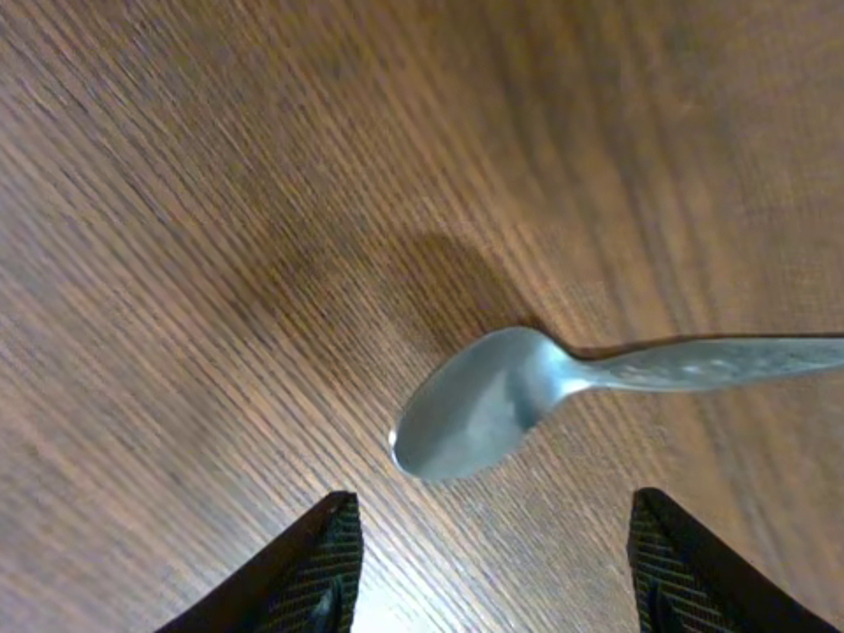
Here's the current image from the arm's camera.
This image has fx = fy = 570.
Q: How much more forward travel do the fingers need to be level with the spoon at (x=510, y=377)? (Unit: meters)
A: about 0.032 m
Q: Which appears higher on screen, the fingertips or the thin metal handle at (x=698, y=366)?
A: the thin metal handle at (x=698, y=366)
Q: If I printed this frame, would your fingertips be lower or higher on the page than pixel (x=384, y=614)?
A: higher
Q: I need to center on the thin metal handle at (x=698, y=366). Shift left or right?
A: right
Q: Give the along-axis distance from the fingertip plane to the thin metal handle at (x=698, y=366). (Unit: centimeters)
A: about 4.5 cm
